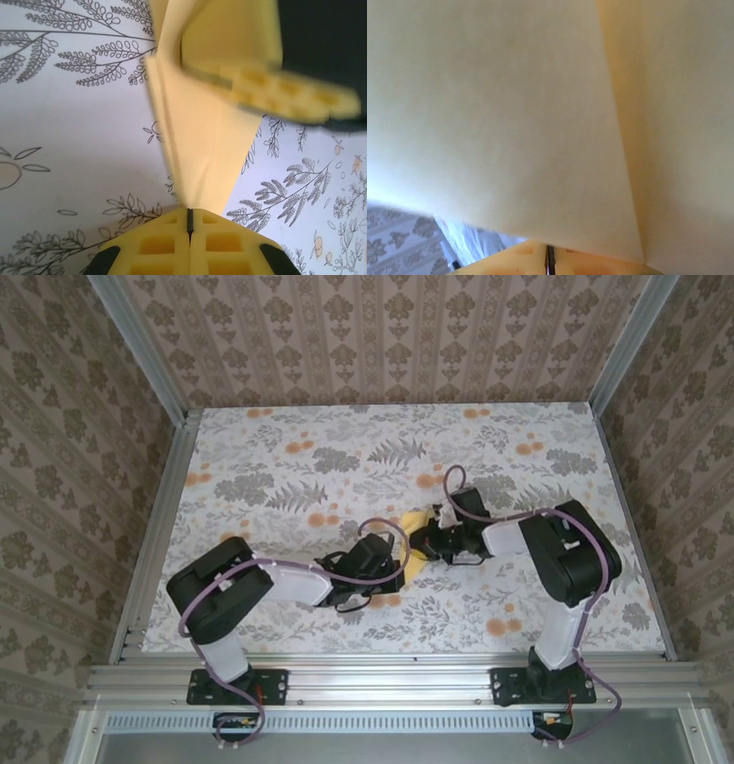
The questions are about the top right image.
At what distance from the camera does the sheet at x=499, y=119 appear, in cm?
Depth: 7 cm.
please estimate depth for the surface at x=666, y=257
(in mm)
Roughly 61 mm.
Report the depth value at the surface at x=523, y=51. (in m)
It's about 0.06 m away.
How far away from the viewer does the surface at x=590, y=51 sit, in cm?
Depth: 6 cm.
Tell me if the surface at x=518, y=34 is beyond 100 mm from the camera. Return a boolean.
False
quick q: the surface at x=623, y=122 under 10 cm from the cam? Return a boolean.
True
